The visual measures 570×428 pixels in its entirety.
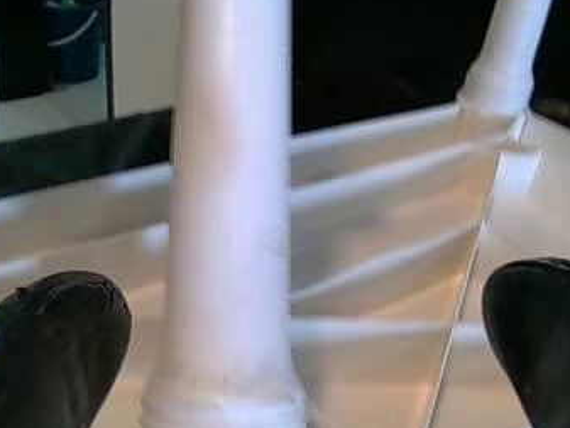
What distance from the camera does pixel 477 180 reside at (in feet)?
1.48

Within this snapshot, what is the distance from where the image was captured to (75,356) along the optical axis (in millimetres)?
79

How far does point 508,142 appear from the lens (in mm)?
463

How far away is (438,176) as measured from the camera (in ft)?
1.48

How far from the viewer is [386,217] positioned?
15.57 inches

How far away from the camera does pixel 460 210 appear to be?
1.389 feet

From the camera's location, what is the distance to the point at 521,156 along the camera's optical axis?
0.45 m

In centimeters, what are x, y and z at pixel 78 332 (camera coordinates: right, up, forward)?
(-2.5, -1.4, 8.1)

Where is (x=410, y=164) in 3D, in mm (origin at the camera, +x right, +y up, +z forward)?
(78, 31, 432)

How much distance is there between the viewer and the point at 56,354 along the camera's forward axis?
0.247 ft

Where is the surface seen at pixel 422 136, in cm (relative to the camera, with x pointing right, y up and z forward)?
(9.0, 5.1, 45.3)

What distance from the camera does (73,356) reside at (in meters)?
0.08
